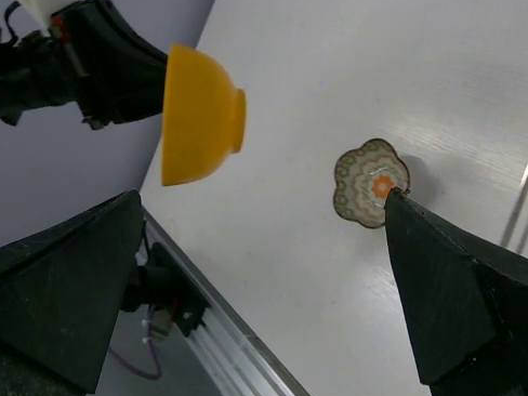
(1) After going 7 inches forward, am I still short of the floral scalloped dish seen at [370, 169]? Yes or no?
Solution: yes
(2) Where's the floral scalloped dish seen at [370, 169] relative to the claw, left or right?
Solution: right
